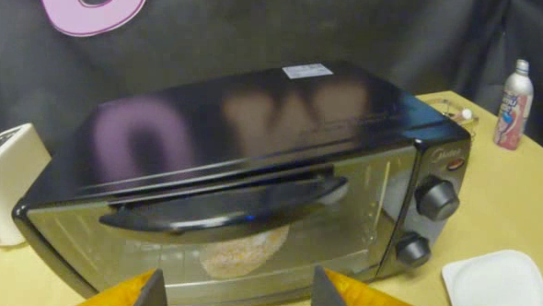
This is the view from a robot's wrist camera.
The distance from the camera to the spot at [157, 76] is 0.599 m.
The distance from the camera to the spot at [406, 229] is 0.222 m.
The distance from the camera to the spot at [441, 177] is 0.192 m.
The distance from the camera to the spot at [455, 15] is 0.602 m.
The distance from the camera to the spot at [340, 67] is 0.336 m.
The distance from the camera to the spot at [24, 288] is 0.277 m.
